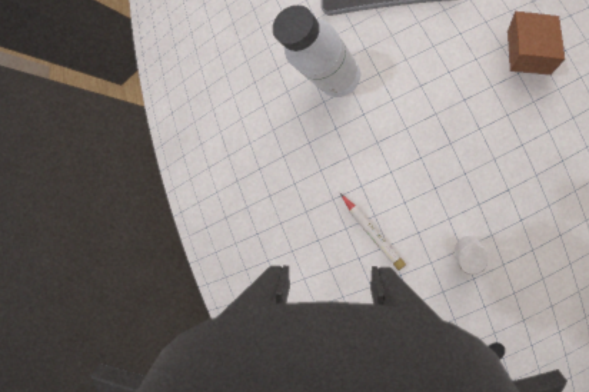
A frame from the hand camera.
Projected onto the approach axis, the distance from the fingertips to the bottle at column 316, row 51 comes to twelve centimetres.
Projected onto the approach axis, the distance from the fingertips to the coin comes to ten centimetres.
Projected onto the approach axis, the distance from the fingertips to the pen comes to fifteen centimetres.
Projected onto the approach axis, the distance from the fingertips to the cube at column 535, row 43 comes to twelve centimetres.
For a straight-on approach to the coin, shift the end effector fifteen centimetres right and fifteen centimetres down.
To point straight at the bottle at column 316, row 51, the robot's hand shifts in its camera picture up.
